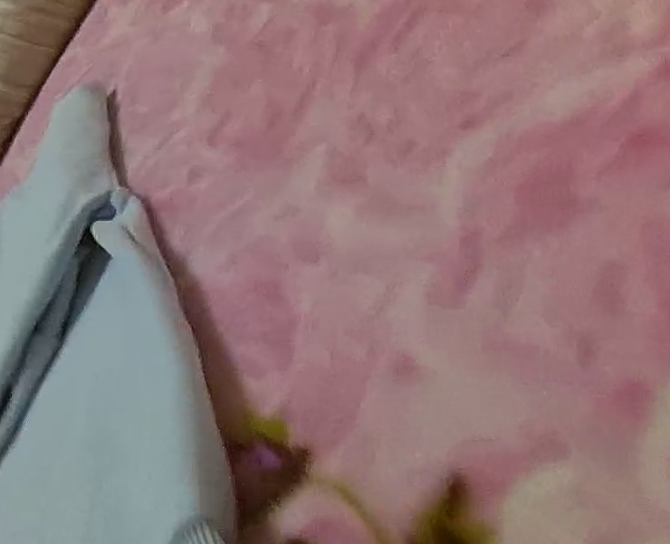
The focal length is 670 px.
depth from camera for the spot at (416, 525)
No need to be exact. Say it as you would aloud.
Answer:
six inches
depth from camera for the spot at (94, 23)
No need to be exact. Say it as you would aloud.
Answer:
twenty-two inches
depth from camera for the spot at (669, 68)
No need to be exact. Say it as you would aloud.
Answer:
six inches
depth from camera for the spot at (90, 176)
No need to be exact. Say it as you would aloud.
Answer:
fifteen inches
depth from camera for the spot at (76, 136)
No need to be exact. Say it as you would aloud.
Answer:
seventeen inches
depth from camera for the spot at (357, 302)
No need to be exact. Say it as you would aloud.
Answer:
eight inches
